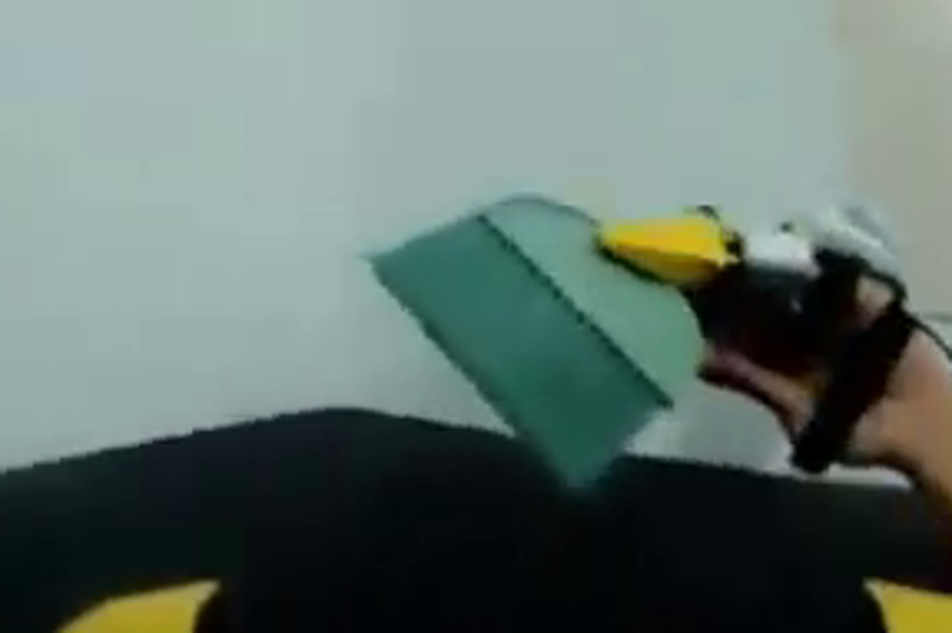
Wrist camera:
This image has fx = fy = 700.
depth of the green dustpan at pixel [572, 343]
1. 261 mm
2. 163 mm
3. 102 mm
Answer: 1
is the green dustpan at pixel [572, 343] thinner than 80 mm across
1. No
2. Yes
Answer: 1
